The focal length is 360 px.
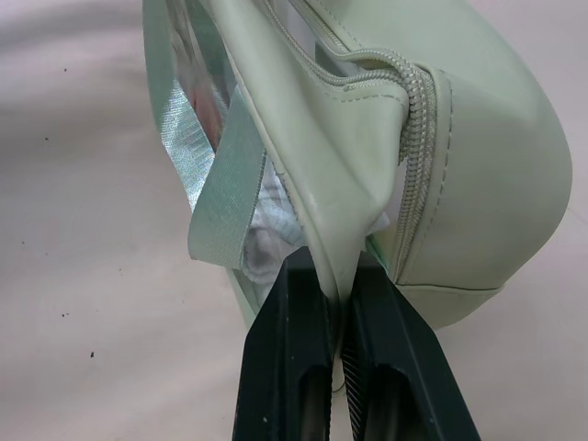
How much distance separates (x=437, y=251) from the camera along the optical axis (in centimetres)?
9.4

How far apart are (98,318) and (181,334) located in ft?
0.156

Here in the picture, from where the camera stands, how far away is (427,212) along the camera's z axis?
8.4cm

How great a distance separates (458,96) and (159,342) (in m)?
0.181

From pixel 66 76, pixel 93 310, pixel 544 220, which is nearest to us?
pixel 544 220

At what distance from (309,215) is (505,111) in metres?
0.053

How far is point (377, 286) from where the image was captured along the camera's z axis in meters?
0.069

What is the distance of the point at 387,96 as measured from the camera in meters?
0.076

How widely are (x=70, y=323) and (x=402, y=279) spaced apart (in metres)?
0.183

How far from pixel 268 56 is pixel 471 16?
0.233 ft

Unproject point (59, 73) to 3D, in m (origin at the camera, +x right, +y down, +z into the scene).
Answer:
(-0.212, -0.135, 0.331)

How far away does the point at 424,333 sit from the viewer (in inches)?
2.51

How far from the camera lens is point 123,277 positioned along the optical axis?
0.215 metres

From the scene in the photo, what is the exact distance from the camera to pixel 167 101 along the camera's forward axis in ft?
0.575

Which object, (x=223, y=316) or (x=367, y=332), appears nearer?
(x=367, y=332)

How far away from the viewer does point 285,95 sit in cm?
7.7

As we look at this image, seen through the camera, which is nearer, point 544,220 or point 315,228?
point 315,228

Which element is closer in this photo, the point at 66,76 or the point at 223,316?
the point at 223,316

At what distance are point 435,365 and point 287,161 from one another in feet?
0.148

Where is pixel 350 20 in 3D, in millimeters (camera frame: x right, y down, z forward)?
(17, -57, 104)

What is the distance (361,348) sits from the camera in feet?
0.202

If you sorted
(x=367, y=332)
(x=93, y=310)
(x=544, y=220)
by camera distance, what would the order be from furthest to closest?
(x=93, y=310)
(x=544, y=220)
(x=367, y=332)

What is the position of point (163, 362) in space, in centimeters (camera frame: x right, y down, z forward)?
(-6.5, 7.3, 18.6)
